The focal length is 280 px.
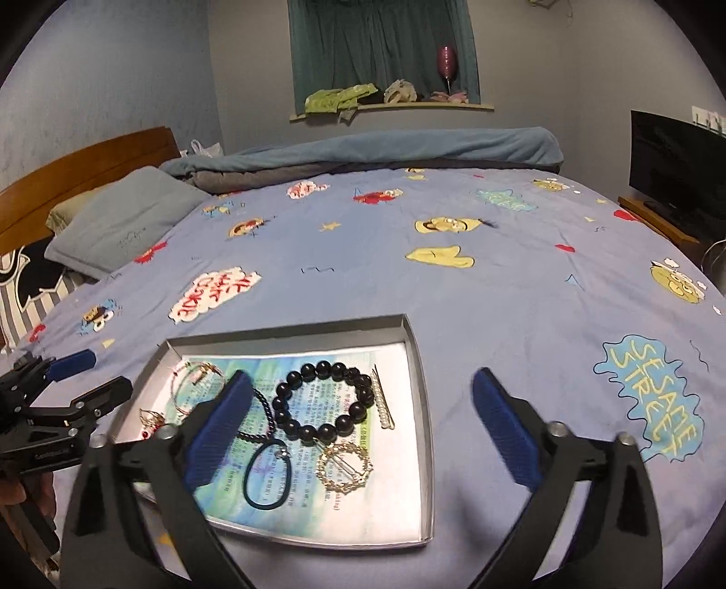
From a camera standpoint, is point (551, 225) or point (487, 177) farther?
point (487, 177)

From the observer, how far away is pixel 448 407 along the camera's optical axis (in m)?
0.198

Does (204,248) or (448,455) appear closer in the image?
(448,455)

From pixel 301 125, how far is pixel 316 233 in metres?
1.873

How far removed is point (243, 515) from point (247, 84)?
2.597m

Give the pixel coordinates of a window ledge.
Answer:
(390, 107)

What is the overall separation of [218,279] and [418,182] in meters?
0.633

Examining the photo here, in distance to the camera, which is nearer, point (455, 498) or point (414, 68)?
point (455, 498)

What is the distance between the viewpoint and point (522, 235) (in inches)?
16.61

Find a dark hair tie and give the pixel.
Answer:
(267, 476)

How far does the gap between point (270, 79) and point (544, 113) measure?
7.388 ft

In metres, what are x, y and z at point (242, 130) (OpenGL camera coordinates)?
(-0.992, 1.428, -1.920)

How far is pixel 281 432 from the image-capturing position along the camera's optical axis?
8.00 inches

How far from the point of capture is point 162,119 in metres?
1.204

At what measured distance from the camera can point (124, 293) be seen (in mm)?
453

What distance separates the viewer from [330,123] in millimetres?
1879

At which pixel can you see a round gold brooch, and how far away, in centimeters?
(344, 467), 17.1 centimeters

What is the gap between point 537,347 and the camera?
0.743ft

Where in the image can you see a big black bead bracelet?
(326, 399)

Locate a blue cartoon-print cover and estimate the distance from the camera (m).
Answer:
(499,281), 0.323 m

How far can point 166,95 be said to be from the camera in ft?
3.851

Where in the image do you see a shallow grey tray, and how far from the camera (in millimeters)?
(419,385), 190 millimeters

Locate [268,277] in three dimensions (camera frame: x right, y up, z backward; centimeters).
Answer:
(-14.3, 3.2, -42.6)
